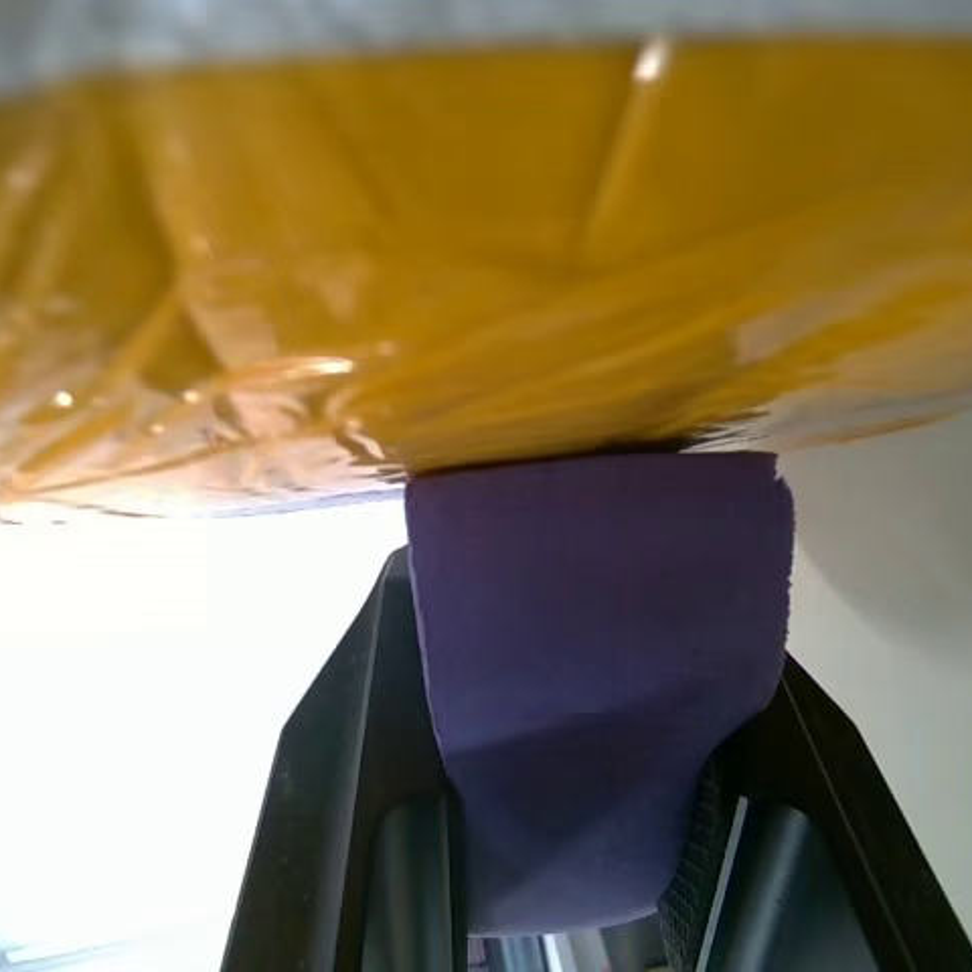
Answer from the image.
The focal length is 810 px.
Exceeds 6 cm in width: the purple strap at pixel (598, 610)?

No.

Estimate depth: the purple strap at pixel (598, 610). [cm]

~6.1 cm.

